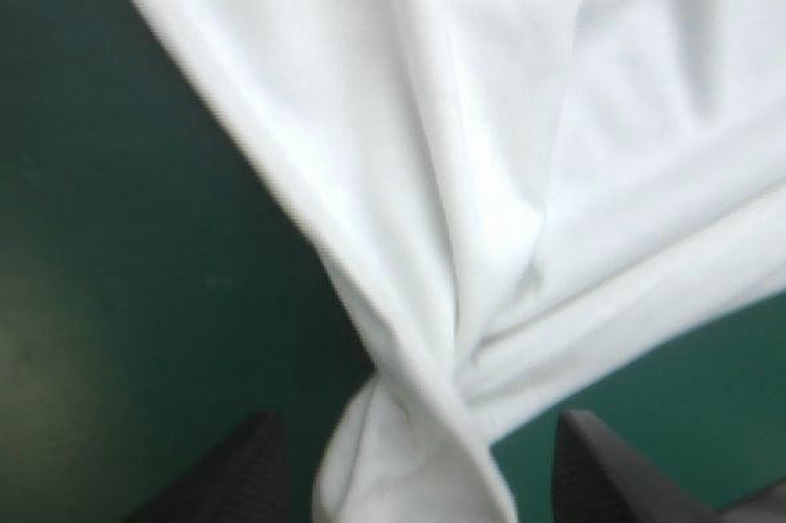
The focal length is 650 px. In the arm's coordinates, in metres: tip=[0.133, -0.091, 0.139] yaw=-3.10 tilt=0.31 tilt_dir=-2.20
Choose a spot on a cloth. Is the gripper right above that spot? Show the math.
Cloth: at (535, 189)
Going straight down, the gripper lands at: (384, 382)
Gap right in the image: about 0.044 m
Gap up in the image: about 0.049 m
Image right, in the arm's axes = (cos(yaw), sin(yaw)) = (cos(-3.10), sin(-3.10)) = (-0.999, -0.042)
Image up, in the arm's axes = (-sin(yaw), cos(yaw)) = (0.042, -0.999)
Move = gap right * image right + gap up * image up = 0.044 * (-0.999, -0.042) + 0.049 * (0.042, -0.999) = (-0.042, -0.051) m
Goal = tip + move = (0.133, -0.091) + (-0.042, -0.051) = (0.091, -0.142) m
Distance to move = sqrt((-0.042)^2 + (-0.051)^2) = 0.066 m
Lined up (within 0.02 m)? 0.066 >= 0.02, so no
